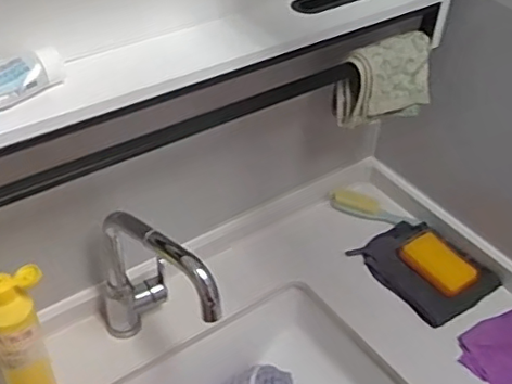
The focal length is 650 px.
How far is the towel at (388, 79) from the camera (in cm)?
88.5
